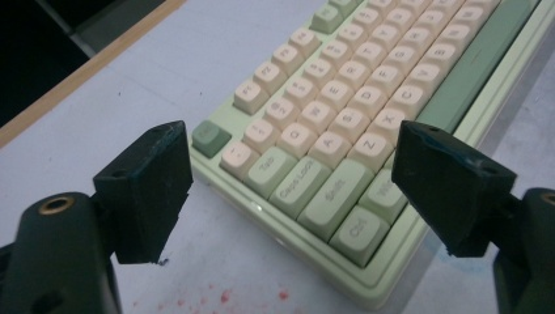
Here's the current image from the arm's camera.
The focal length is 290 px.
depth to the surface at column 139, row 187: 7.1 cm
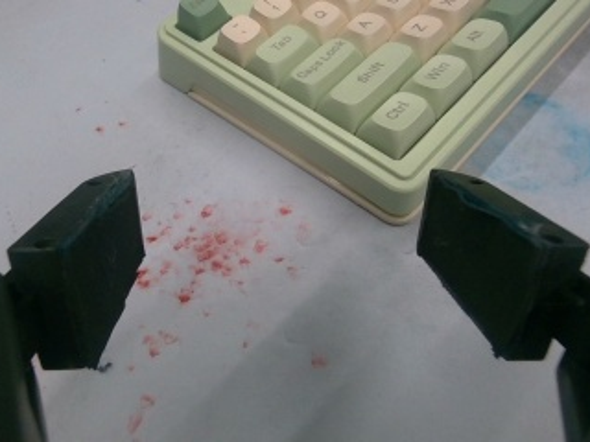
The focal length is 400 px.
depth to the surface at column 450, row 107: 14.9 cm
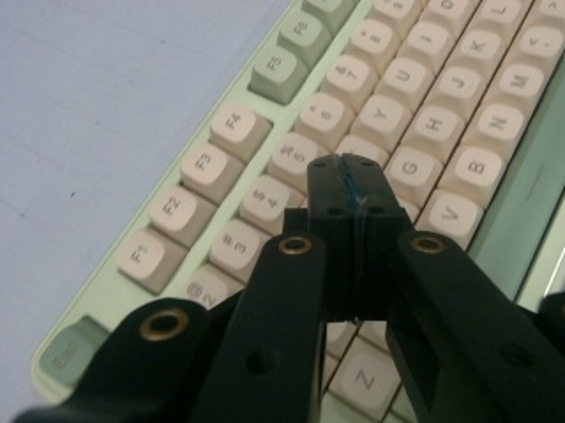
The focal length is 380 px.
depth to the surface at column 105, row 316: 13.9 cm
